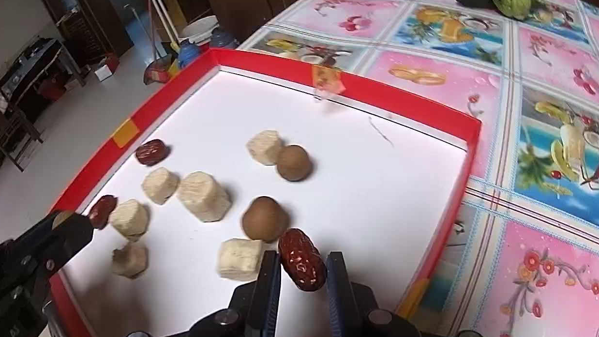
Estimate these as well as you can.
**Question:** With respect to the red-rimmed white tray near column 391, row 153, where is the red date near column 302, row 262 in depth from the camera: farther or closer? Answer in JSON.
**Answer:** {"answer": "closer"}

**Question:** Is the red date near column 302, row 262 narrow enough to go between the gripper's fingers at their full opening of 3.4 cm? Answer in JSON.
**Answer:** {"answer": true}

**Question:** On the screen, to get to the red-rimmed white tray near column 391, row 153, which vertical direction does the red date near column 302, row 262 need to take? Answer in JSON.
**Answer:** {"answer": "up"}

